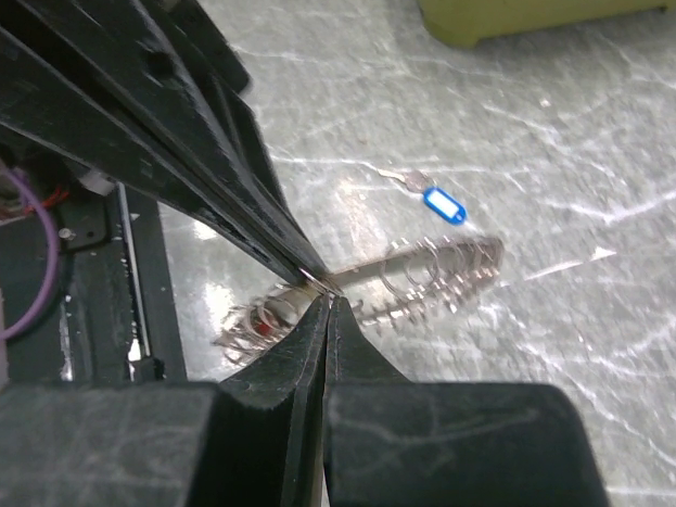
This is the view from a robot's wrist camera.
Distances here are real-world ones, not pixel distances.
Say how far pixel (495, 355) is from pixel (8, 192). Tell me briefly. roughly 0.509 m
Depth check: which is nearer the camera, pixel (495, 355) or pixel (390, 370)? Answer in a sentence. Pixel (390, 370) sits closer.
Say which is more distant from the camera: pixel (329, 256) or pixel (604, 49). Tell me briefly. Pixel (604, 49), by depth.
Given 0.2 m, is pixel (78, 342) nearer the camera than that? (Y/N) N.
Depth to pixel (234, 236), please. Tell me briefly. Depth: 0.136 m.
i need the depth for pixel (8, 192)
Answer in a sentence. It's 0.437 m away.
